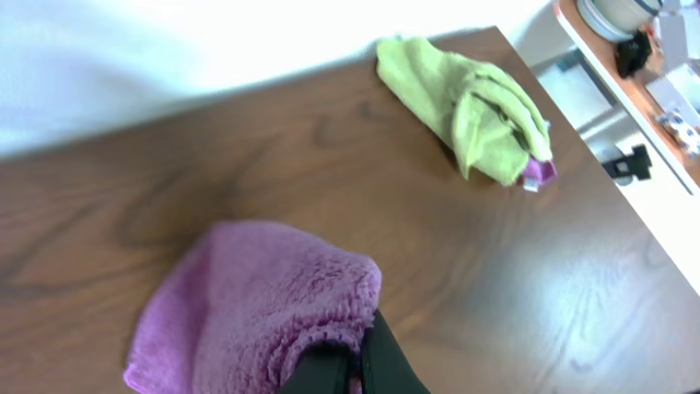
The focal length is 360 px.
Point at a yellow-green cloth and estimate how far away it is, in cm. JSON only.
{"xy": [463, 96], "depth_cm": 49.6}
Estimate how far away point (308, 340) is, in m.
0.07
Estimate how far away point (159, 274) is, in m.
0.33
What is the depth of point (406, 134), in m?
0.52
